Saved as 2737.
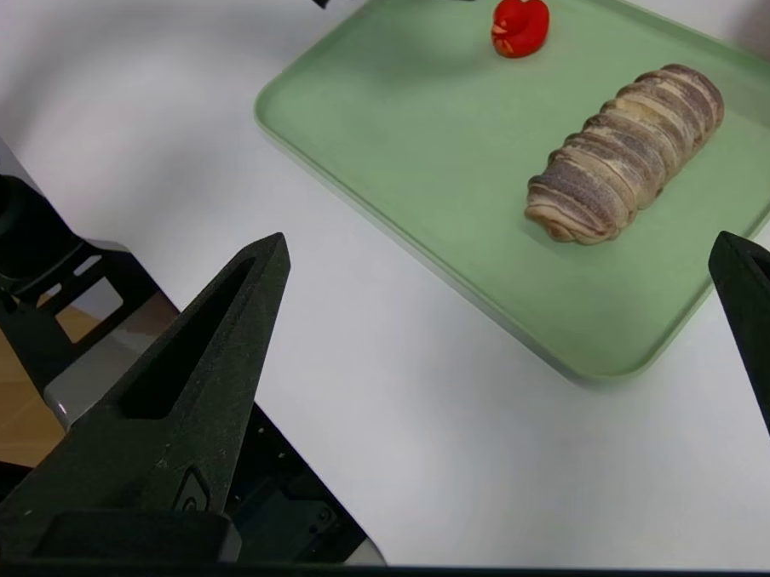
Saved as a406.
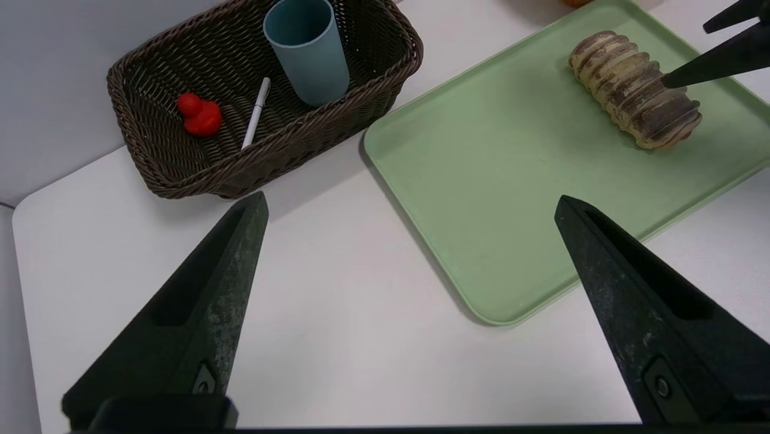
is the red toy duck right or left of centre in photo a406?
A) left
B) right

A

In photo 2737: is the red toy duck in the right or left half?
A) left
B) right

B

